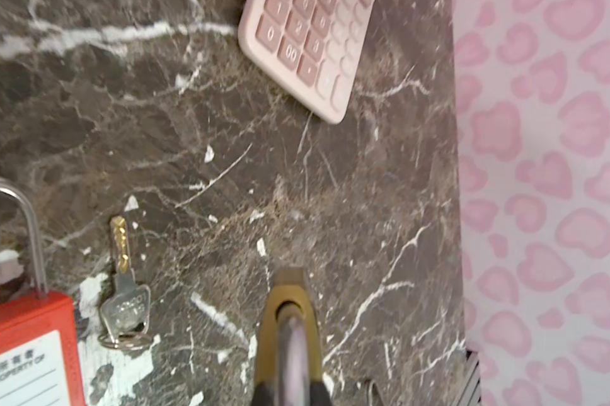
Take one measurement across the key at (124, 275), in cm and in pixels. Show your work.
Physical size ~ 5.5 cm
Opposite edges: (124, 218), (124, 351)
Size in the image = 351 - 218 = 133 px
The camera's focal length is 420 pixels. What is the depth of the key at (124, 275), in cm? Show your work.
Depth = focal length * physical size / size in the image = 420 * 5.5 / 133 = 17.4 cm
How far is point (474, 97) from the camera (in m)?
0.697
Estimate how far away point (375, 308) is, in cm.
39.7
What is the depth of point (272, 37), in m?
0.251
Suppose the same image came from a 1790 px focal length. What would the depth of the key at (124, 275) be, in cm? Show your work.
Depth = focal length * physical size / size in the image = 1790 * 5.5 / 133 = 74.0 cm
